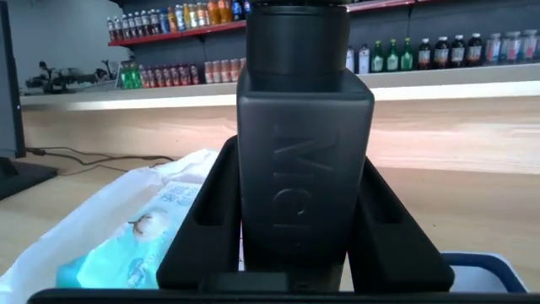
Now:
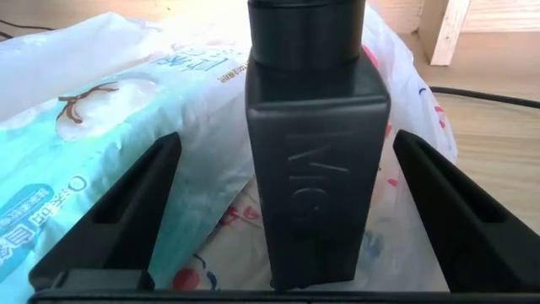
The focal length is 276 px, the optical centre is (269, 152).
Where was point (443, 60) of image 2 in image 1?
hidden
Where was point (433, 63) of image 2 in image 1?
hidden
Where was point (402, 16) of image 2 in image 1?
hidden
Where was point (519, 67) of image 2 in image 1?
hidden
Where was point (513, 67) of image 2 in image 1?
hidden
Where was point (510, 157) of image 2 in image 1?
hidden
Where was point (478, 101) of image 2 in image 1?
hidden
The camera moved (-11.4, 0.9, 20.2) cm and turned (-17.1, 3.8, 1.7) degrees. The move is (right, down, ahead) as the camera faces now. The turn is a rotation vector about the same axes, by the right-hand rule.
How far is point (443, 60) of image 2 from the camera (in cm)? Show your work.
Same point in image 1: hidden, so can't triangulate
Depth ≈ 27.8 cm
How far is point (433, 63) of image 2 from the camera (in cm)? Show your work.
Same point in image 1: hidden, so can't triangulate
Depth ≈ 28.0 cm
